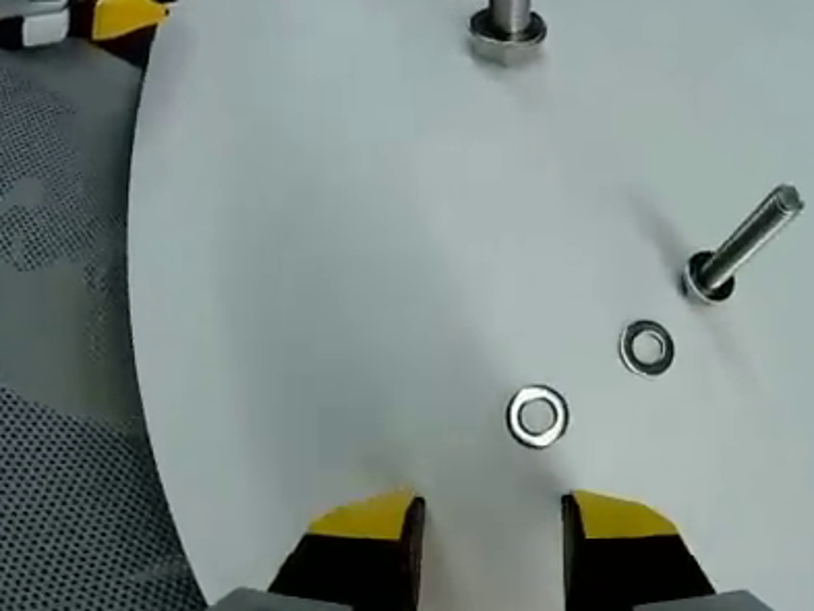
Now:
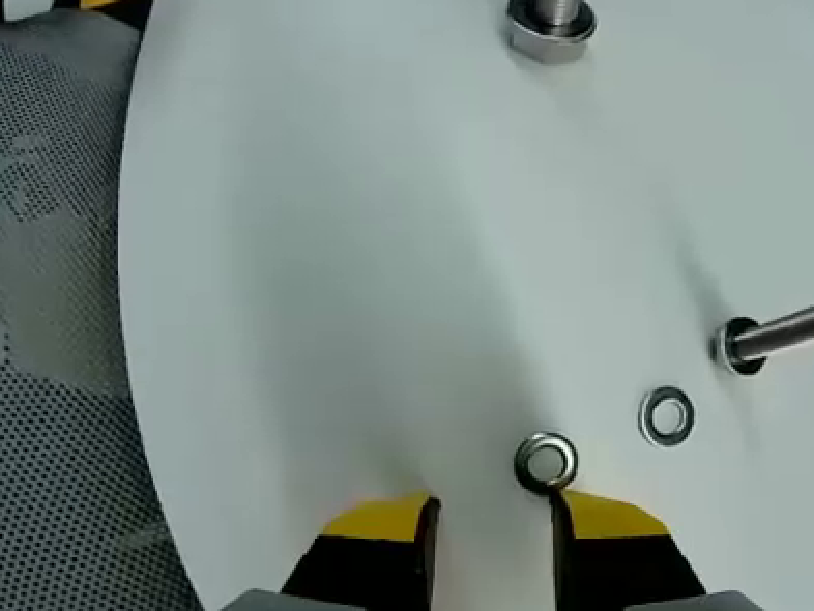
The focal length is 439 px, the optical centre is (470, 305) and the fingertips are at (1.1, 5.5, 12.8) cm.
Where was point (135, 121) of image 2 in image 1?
[140, 153]
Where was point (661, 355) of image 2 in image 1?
[631, 294]
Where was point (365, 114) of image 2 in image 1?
[348, 120]
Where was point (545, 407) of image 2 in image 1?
[527, 365]
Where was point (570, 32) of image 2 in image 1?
[525, 37]
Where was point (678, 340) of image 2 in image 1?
[646, 281]
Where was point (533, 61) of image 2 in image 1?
[493, 63]
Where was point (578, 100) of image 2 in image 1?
[534, 92]
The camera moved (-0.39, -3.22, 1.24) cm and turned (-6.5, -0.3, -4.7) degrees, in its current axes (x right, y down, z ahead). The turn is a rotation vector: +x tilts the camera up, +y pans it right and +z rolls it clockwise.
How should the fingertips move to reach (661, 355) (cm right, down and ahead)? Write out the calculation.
Match in image 1: (631, 294)
Lens distortion: small
With the camera's turn undone = (631, 294) rotated by (6.5, 0.3, 4.7) degrees = (637, 257)
Shift in y = 257 - 355 = -98 px
Pixels from centre = 257 - 305 = -48 px
Depth = (focal length * move down - pixels from centre * move ahead) / shift = (439 * (-3.22) - (-48) * 1.24) / (-98) = (-1413.58 - (-59.52)) / (-98) = -1354.06 / (-98) = 13.8 cm
Right of the camera: about 6.5 cm
Down from the camera: about 1.7 cm
Offset = (right, down, depth) - fingertips = (6.5, 1.7, 13.8) - (1.1, 5.5, 12.8) = (5.4, -3.8, 1.0) cm
If I closed now, would that point be between the fingertips? no
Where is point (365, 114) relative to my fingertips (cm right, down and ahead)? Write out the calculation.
Match in image 1: (348, 120)
Lens distortion: large, but it has little effect on this depth
With the camera's turn undone = (348, 120) rotated by (6.5, 0.3, 4.7) degrees = (362, 48)
Shift in y = 48 - 114 = -66 px
Pixels from centre = 48 - 305 = -257 px
Depth = (focal length * move down - pixels from centre * move ahead) / shift = (439 * (-3.22) - (-257) * 1.24) / (-66) = (-1413.58 - (-318.68)) / (-66) = -1094.9 / (-66) = 16.6 cm
Right of the camera: about -4.3 cm
Down from the camera: about -7.8 cm
Offset = (right, down, depth) - fingertips = (-4.3, -7.8, 16.6) - (1.1, 5.5, 12.8) = (-5.4, -13.3, 3.8) cm
If I closed now, would that point be between the fingertips? no
